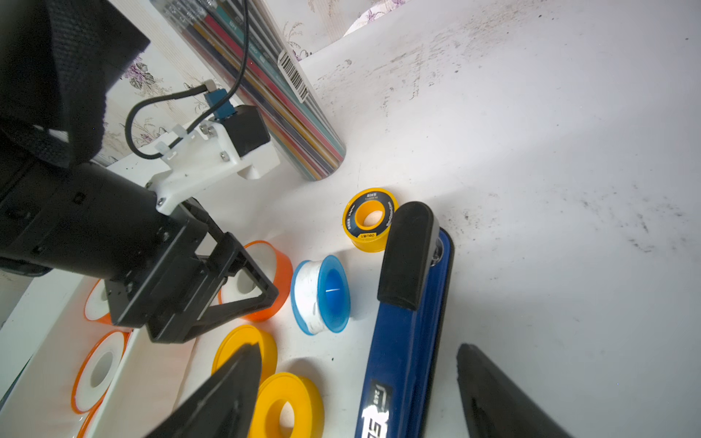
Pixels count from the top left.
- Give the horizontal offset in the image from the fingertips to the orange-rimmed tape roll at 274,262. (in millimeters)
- 76 mm to the left
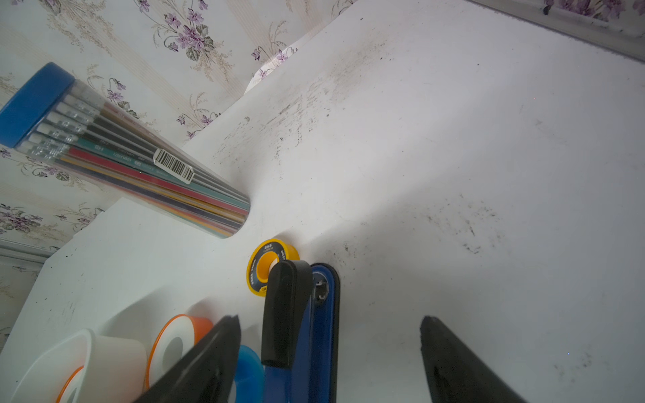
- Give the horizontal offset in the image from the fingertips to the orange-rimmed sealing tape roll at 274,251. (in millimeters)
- 53 mm to the left
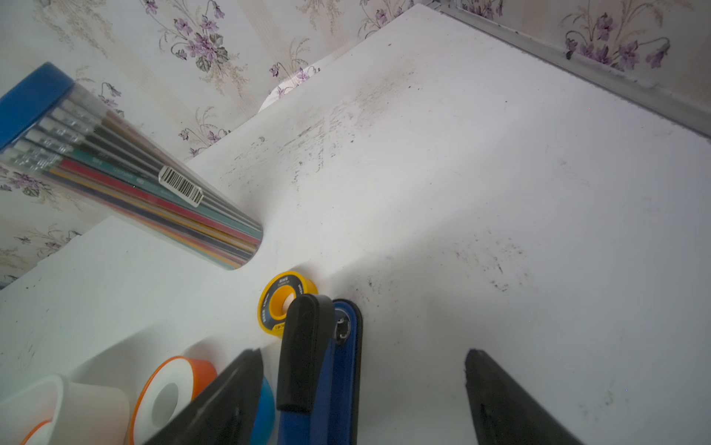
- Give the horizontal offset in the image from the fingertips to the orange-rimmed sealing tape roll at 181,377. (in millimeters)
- 160 mm to the left
